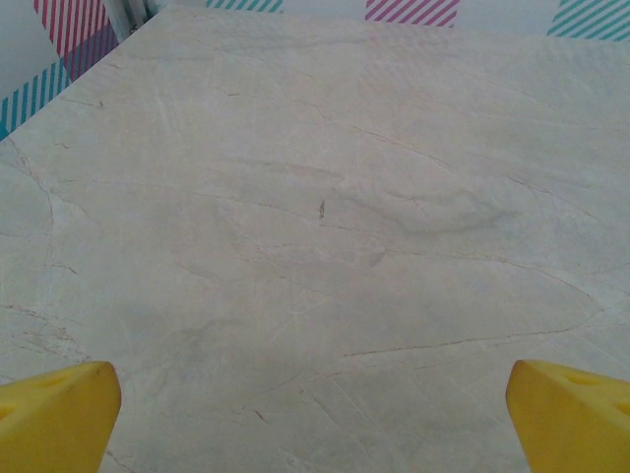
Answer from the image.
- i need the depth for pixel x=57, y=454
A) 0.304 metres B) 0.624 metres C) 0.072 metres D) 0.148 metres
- C) 0.072 metres
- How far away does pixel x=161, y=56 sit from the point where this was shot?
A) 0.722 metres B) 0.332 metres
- B) 0.332 metres
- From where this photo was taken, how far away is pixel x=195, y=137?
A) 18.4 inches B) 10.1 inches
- B) 10.1 inches
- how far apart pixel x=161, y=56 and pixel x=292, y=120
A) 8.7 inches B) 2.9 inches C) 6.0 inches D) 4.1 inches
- C) 6.0 inches
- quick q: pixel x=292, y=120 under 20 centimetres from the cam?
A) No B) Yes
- A) No
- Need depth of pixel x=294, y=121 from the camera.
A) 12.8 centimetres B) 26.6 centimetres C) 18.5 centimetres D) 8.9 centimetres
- B) 26.6 centimetres
